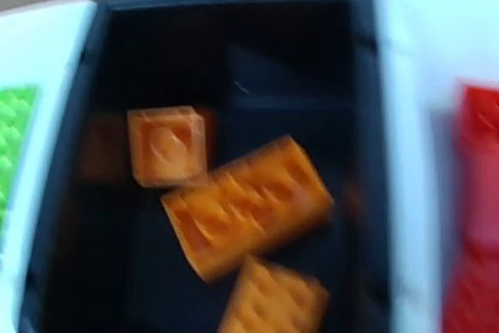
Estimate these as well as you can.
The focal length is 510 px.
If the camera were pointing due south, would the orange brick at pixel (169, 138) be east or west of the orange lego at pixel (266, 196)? east
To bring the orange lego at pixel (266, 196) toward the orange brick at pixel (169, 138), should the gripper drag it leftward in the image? yes
